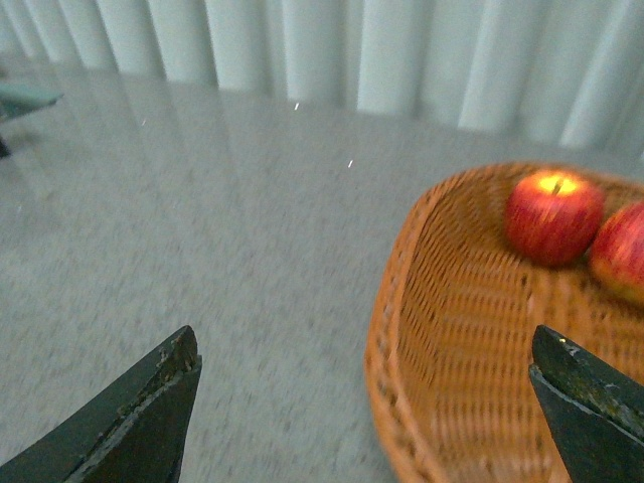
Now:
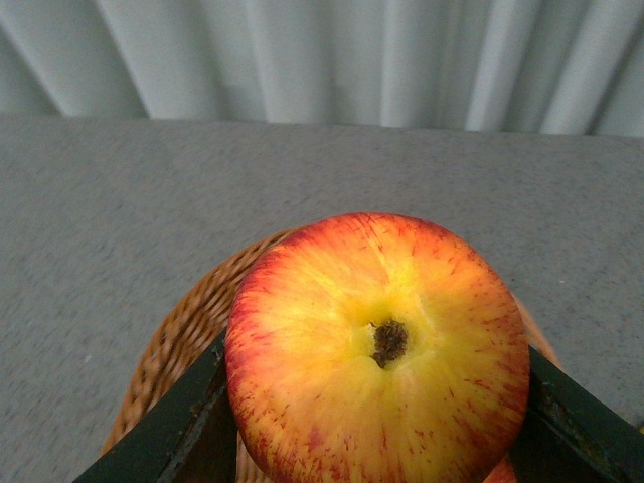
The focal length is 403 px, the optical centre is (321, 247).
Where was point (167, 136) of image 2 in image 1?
[367, 118]
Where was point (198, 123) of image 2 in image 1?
[392, 114]
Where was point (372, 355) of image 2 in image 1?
out of view
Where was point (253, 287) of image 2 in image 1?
moved
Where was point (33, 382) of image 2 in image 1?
[280, 240]
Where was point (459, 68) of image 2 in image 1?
out of view
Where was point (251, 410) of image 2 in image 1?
moved
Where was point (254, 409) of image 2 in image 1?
moved
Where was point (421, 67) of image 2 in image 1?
[616, 83]
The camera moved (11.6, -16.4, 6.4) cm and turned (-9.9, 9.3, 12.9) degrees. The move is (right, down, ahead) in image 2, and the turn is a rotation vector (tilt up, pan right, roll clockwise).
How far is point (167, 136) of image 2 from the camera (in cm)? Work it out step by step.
Same point in image 1: (367, 118)
Lens distortion: small
With the camera's turn undone = (367, 118) rotated by (9.9, -9.3, -12.9) degrees = (262, 36)
Parallax in y = 36 - 136 = -100 px
Pixels from centre = 36 - 247 = -211 px
Depth = (focal length × move down - pixels from centre × move ahead) / parallax = (403 × (-16.4) - (-211) × 6.4) / (-100) = (-6609.2 - (-1350.4)) / (-100) = -5258.8 / (-100) = 52.6 cm
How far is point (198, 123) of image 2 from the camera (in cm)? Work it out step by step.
Same point in image 1: (392, 114)
Lens distortion: small
With the camera's turn undone = (392, 114) rotated by (9.9, -9.3, -12.9) degrees = (288, 27)
Parallax in y = 27 - 123 = -96 px
Pixels from centre = 27 - 247 = -220 px
Depth = (focal length × move down - pixels from centre × move ahead) / parallax = (403 × (-16.4) - (-220) × 6.4) / (-96) = (-6609.2 - (-1408)) / (-96) = -5201.2 / (-96) = 54.2 cm
